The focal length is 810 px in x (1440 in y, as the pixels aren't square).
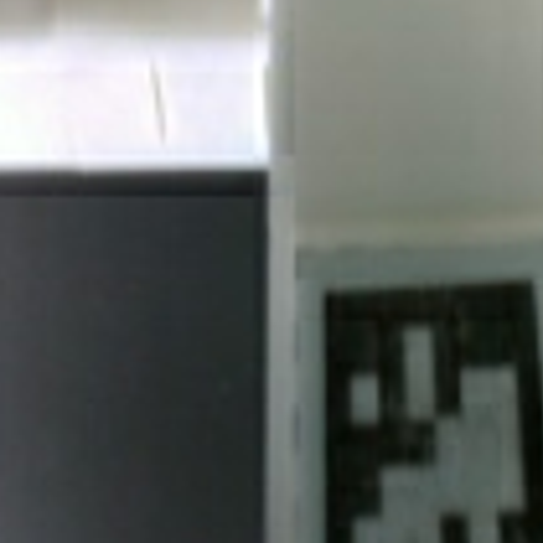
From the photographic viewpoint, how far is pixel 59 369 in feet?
0.82

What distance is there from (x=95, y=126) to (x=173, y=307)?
86mm

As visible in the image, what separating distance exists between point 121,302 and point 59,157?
80 mm

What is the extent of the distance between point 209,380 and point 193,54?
0.380ft

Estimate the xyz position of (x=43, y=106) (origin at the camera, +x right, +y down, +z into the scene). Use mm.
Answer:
(-39, -16, 149)

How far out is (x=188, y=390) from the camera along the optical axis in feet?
0.84

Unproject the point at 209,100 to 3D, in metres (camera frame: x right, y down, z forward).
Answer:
(-0.011, -0.017, 0.148)

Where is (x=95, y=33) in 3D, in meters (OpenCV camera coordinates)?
(-0.029, -0.023, 0.143)

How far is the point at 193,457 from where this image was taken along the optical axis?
0.902 ft

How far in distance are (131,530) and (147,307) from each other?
0.264ft

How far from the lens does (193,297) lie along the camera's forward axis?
23.2cm

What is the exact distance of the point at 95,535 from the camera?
11.90 inches

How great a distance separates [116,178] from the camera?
20.9 centimetres

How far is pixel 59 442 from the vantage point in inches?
10.66

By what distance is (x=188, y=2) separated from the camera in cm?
14.4

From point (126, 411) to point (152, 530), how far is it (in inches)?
1.88

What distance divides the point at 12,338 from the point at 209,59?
0.12m

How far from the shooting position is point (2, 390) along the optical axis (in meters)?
0.26
